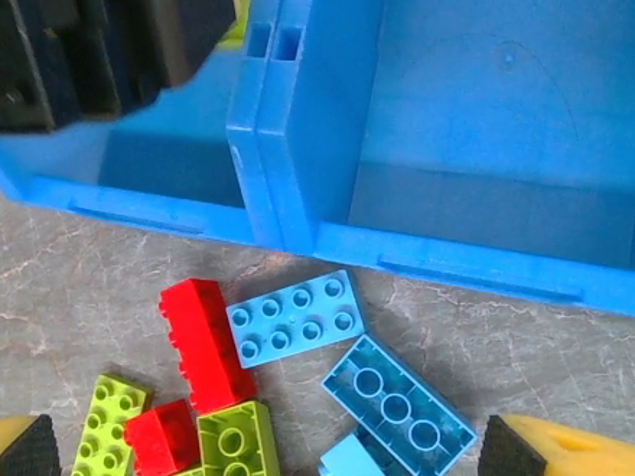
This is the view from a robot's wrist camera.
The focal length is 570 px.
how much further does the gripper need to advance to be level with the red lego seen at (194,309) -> 162 mm
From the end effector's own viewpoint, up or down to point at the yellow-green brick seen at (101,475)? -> down
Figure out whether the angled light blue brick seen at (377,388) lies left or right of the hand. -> right
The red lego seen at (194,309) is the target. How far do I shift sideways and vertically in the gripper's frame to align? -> 35 mm to the left / 83 mm down
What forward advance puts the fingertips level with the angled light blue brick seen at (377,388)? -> 131 mm
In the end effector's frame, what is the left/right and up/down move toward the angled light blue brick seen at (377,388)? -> 51 mm to the right / 106 mm down
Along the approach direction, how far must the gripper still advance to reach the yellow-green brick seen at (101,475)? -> 146 mm
